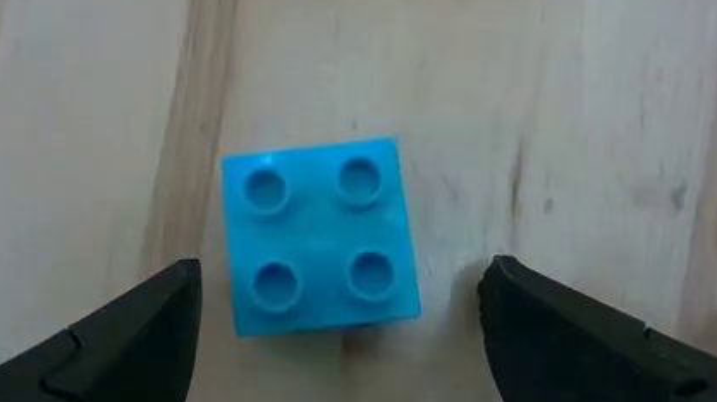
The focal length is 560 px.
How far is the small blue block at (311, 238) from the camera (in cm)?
9.5
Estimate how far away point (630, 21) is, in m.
0.121
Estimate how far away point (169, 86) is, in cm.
12.3
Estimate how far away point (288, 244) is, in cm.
9.4
